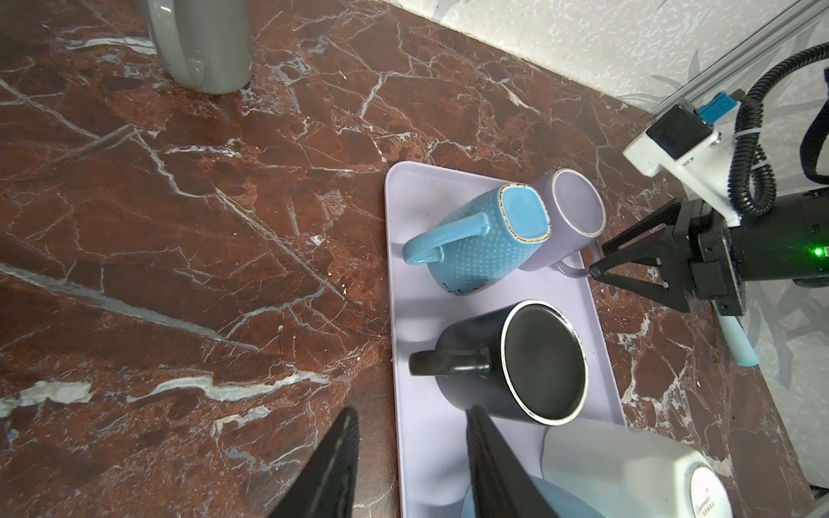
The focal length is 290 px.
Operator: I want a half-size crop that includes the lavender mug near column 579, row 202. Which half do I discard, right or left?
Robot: left
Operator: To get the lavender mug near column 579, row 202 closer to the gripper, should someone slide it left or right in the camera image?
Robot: left
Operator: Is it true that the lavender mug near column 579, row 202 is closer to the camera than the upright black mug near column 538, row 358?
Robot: no
